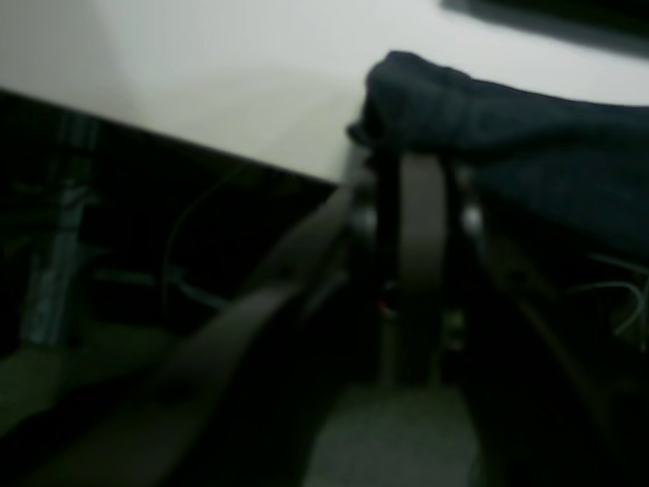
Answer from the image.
Question: How far away from the viewer does the point at x=224, y=54 sit, in millimetres?
Answer: The depth is 177mm.

Question: Work out how far the point at x=54, y=335 is from the point at x=67, y=104. In millimetres, please.
Answer: ~838mm

Question: What's the depth to the point at x=67, y=104, in millimetres?
Answer: 186mm, roughly.

Question: How far is the point at x=647, y=55 from where the picture was taken, in millimetres?
Answer: Approximately 159mm.

Question: is the camera less than 400mm away from the point at x=369, y=28
True or false?
Answer: true

Question: What's the z-distance of the point at x=187, y=434 from the camera, in millimetres?
Answer: The point at x=187, y=434 sits about 60mm away.

